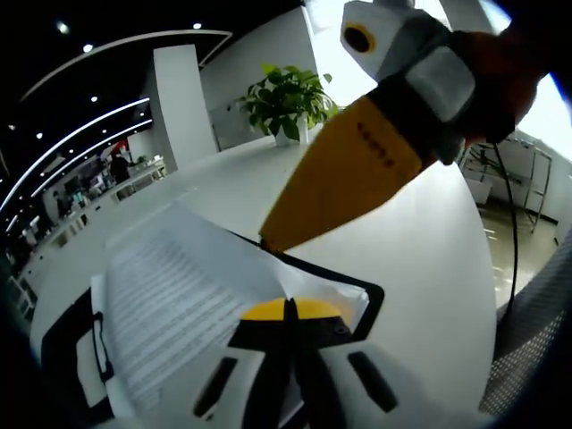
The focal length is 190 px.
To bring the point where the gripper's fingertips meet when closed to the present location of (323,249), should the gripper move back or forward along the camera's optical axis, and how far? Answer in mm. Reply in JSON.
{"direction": "forward", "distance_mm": 57}

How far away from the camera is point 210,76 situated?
2.752m

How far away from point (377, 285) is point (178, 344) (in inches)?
5.97

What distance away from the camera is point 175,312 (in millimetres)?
117

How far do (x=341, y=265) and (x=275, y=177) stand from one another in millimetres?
276

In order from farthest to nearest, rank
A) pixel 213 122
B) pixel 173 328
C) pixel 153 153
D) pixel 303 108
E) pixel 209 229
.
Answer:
pixel 153 153 → pixel 213 122 → pixel 303 108 → pixel 209 229 → pixel 173 328

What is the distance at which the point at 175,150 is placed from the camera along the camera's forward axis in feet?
7.203

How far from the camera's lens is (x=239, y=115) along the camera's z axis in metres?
2.733

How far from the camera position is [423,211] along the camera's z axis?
18.6 centimetres

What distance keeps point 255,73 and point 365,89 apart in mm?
1695

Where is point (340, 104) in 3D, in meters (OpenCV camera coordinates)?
(0.633, -1.345, 1.948)

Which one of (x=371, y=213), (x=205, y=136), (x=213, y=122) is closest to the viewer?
(x=371, y=213)

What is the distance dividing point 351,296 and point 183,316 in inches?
4.94

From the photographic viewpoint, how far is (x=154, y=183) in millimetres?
753

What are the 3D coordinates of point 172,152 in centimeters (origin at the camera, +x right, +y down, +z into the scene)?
(-164.4, -87.5, 217.7)

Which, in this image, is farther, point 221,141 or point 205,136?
point 221,141

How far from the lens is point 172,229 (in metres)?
0.257

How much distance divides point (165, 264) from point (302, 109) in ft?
2.027

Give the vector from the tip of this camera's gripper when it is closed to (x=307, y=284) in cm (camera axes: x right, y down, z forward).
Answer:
(1.0, -0.7, 1.5)

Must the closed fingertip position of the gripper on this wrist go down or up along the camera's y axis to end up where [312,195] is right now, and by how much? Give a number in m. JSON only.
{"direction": "up", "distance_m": 0.066}

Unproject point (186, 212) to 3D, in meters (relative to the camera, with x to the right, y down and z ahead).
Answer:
(-0.194, -0.004, 0.319)

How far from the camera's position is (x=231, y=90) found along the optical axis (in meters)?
2.682

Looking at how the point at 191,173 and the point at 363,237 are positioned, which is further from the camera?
the point at 191,173

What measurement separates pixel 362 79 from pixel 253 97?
5.713ft

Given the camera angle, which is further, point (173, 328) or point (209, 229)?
point (209, 229)

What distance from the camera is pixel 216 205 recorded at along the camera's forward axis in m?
0.318

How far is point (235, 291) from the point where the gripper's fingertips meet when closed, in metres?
0.048
